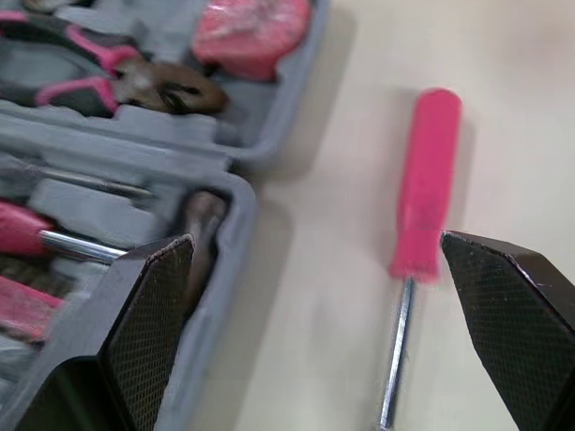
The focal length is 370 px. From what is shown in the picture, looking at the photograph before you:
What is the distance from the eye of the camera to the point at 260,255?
0.15 m

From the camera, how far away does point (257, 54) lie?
17.4cm

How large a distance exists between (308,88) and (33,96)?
0.14 m

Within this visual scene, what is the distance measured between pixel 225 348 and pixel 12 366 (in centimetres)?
8.3

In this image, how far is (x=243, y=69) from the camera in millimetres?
179

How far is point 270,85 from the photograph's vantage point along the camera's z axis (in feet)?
0.59

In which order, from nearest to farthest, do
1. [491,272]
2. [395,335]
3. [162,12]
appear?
[491,272]
[395,335]
[162,12]

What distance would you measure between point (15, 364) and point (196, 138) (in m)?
0.12

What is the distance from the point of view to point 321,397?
132mm

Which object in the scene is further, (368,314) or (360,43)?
(360,43)

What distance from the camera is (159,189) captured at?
15.9 cm

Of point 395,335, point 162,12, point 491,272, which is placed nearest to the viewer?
point 491,272

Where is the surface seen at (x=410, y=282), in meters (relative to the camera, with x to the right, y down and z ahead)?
(0.048, 0.026, 0.143)

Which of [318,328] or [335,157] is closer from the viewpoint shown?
[318,328]

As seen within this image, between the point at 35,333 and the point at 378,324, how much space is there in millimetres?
132

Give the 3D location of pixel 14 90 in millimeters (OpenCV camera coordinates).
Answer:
(-143, -66, 191)

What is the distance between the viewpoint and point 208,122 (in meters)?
0.17

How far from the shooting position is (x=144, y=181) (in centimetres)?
16.1

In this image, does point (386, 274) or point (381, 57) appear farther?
point (381, 57)

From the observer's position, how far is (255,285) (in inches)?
5.81

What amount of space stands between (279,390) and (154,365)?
0.247 ft

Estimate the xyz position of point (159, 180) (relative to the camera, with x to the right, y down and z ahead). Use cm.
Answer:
(-5.5, -1.5, 15.9)

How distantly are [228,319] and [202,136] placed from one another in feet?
0.27
